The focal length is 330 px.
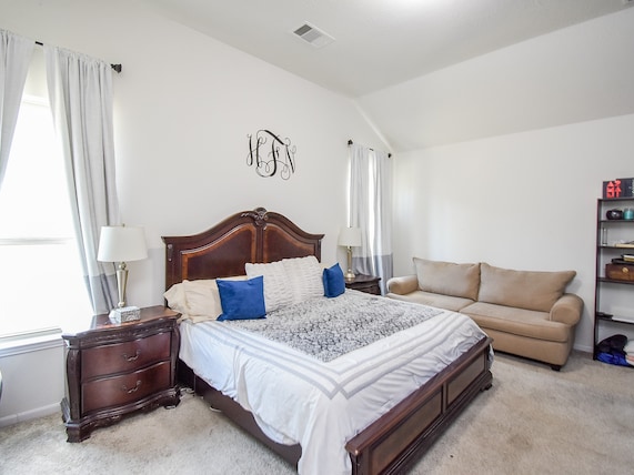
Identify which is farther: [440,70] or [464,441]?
[440,70]

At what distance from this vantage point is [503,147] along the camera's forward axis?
4311 millimetres

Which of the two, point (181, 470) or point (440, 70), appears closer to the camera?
point (181, 470)

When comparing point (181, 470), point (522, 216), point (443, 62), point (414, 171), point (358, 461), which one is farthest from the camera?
point (414, 171)

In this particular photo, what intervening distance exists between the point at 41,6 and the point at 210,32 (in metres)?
1.24

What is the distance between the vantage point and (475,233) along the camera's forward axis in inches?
179

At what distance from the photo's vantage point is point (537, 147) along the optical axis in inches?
159

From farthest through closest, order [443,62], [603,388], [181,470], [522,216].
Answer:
1. [522,216]
2. [443,62]
3. [603,388]
4. [181,470]

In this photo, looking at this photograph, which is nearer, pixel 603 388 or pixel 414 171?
pixel 603 388

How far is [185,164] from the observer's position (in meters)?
3.06

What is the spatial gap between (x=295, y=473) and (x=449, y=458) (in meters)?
0.92

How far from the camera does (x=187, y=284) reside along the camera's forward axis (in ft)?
9.15

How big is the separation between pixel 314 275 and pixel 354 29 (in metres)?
2.31

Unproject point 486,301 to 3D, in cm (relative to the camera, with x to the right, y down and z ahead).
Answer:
(207, 78, 407)

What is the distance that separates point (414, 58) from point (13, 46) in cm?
329

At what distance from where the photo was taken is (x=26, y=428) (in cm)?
222

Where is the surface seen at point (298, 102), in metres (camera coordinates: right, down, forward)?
(-0.22, -1.61, 3.99)

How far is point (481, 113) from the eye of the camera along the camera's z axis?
4075mm

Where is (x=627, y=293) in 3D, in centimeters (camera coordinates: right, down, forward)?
(329, 59, 352)

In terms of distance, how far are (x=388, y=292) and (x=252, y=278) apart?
2.27m

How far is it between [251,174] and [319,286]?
4.52ft

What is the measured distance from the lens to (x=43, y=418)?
2.34 metres

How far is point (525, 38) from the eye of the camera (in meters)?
3.04
